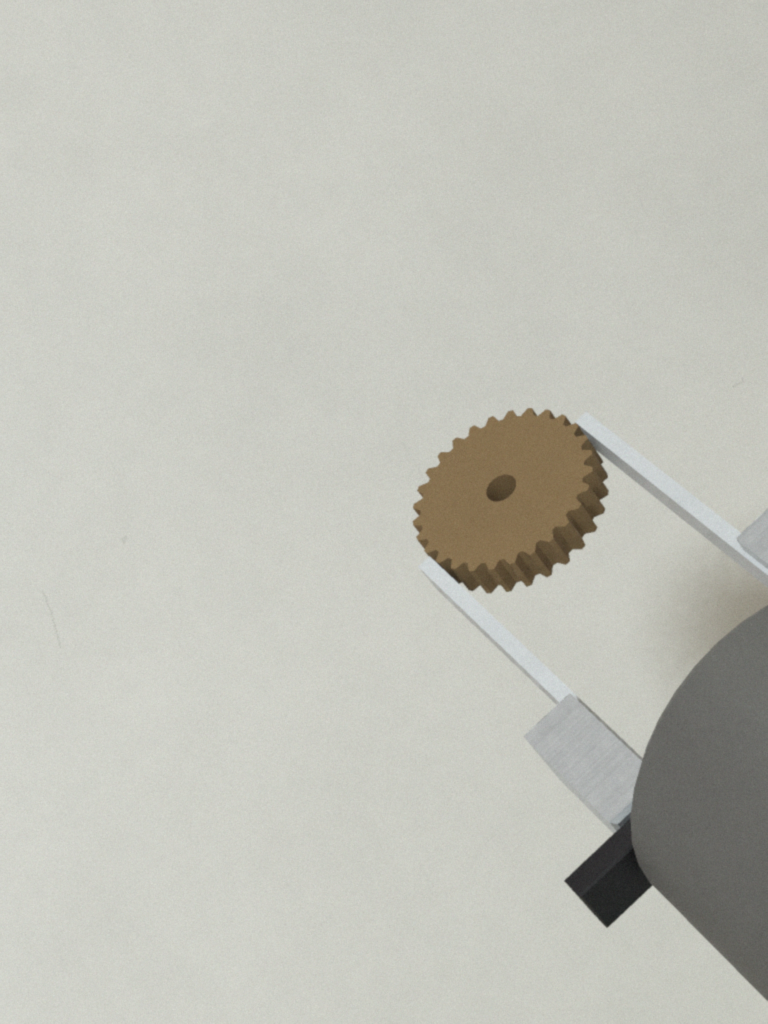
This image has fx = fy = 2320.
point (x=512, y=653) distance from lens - 52 cm
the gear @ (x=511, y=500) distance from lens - 54 cm
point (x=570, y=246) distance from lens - 75 cm
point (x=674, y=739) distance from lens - 44 cm
